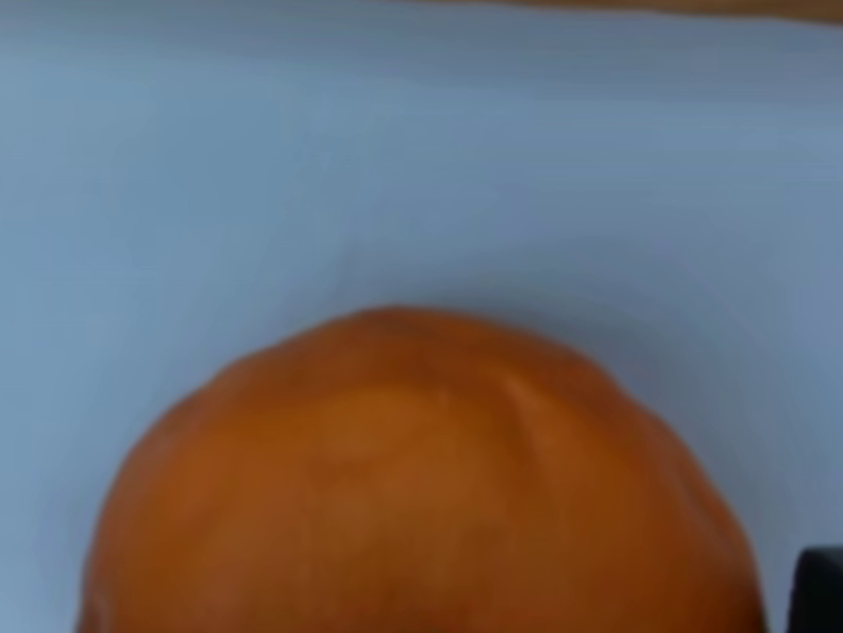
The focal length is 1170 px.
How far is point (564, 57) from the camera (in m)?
0.176
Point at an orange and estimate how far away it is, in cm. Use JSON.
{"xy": [418, 531], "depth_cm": 10.9}
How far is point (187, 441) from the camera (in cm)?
12.2
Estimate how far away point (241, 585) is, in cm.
11.1
